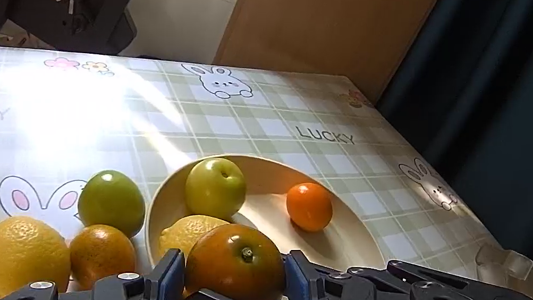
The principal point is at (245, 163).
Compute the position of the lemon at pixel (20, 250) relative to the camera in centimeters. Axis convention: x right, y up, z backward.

(-10.4, -4.3, -17.4)

